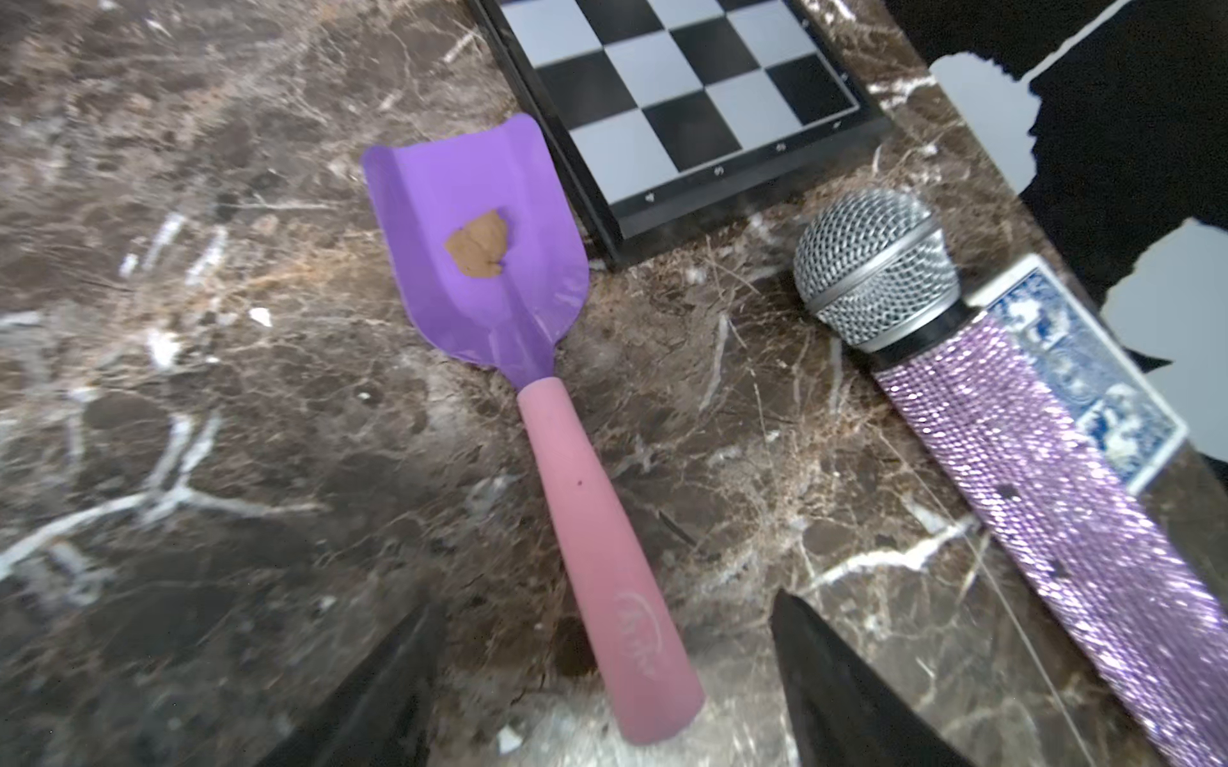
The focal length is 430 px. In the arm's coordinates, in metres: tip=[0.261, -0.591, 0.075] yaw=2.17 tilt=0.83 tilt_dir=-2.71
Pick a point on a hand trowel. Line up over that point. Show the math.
Hand trowel: at (597, 531)
Spot straight below the gripper: (585, 598)
Gap right in the picture ~ 0.004 m
Gap up in the picture ~ 0.017 m
Picture right, in the arm's axes = (cos(yaw), sin(yaw)) = (cos(2.17), sin(2.17)) = (-0.564, 0.826)
Picture up, in the arm's axes = (-sin(yaw), cos(yaw)) = (-0.826, -0.564)
Move = gap right * picture right + gap up * picture up = 0.004 * (-0.564, 0.826) + 0.017 * (-0.826, -0.564) = (-0.016, -0.006) m
Goal = tip + move = (0.261, -0.591) + (-0.016, -0.006) = (0.245, -0.597) m
Length of the move = sqrt((-0.016)**2 + (-0.006)**2) = 0.017 m
Already lined up (within 0.02 m)? 0.017 < 0.02, so yes
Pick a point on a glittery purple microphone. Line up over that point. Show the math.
Glittery purple microphone: at (1037, 465)
Spot straight below the gripper: (585, 598)
Gap right in the picture ~ 0.147 m
Gap up in the picture ~ 0.035 m
Picture right, in the arm's axes = (cos(yaw), sin(yaw)) = (cos(2.17), sin(2.17)) = (-0.564, 0.826)
Picture up, in the arm's axes = (-sin(yaw), cos(yaw)) = (-0.826, -0.564)
Move = gap right * picture right + gap up * picture up = 0.147 * (-0.564, 0.826) + 0.035 * (-0.826, -0.564) = (-0.112, 0.102) m
Goal = tip + move = (0.261, -0.591) + (-0.112, 0.102) = (0.149, -0.489) m
Length of the move = sqrt((-0.112)**2 + 0.102**2) = 0.151 m
Already lined up (within 0.02 m)? 0.151 >= 0.02, so no
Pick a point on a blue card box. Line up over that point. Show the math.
Blue card box: at (1097, 391)
Spot straight below the gripper: (585, 598)
Gap right in the picture ~ 0.213 m
Gap up in the picture ~ 0.067 m
Picture right, in the arm's axes = (cos(yaw), sin(yaw)) = (cos(2.17), sin(2.17)) = (-0.564, 0.826)
Picture up, in the arm's axes = (-sin(yaw), cos(yaw)) = (-0.826, -0.564)
Move = gap right * picture right + gap up * picture up = 0.213 * (-0.564, 0.826) + 0.067 * (-0.826, -0.564) = (-0.175, 0.138) m
Goal = tip + move = (0.261, -0.591) + (-0.175, 0.138) = (0.086, -0.453) m
Length of the move = sqrt((-0.175)**2 + 0.138**2) = 0.223 m
Already lined up (within 0.02 m)? 0.223 >= 0.02, so no
